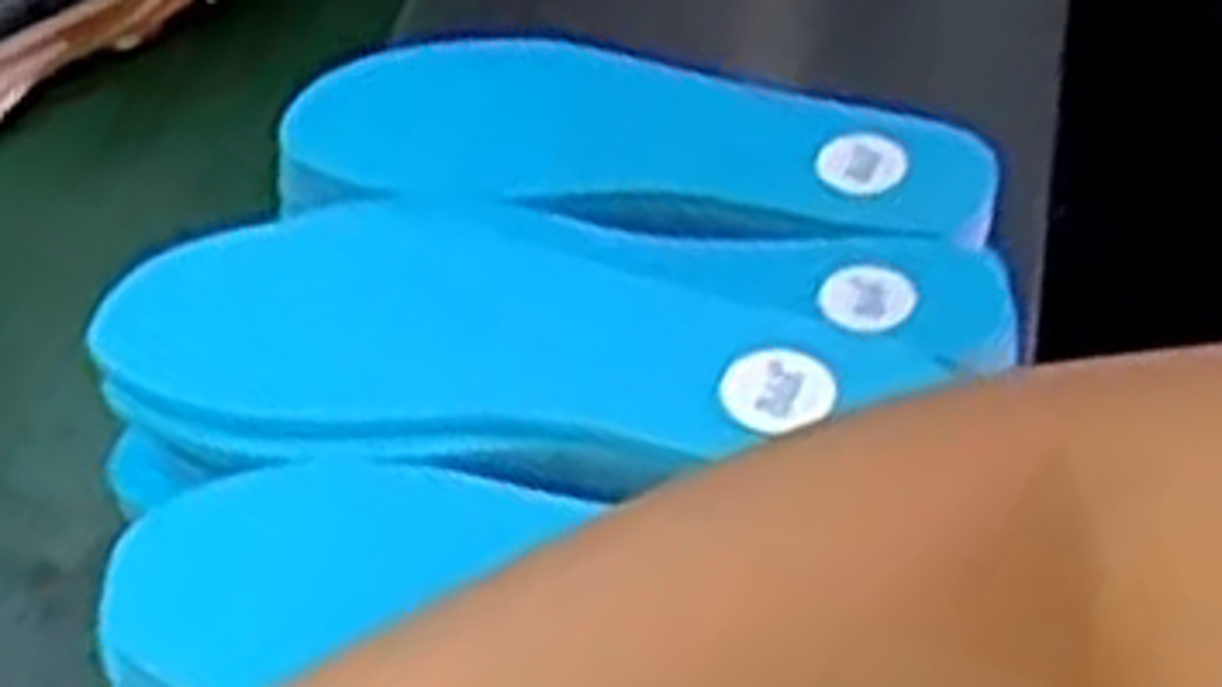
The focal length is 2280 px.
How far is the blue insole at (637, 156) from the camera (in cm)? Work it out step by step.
Edge pixels: (280, 118), (999, 170)
True size ≈ 22.6 cm
Size in pixels = √((999 − 280)² + (170 − 118)²) = 721 px
Distance from the camera = focal length × true size / size in pixels = 2280 × 22.6 / 721 = 71.5 cm
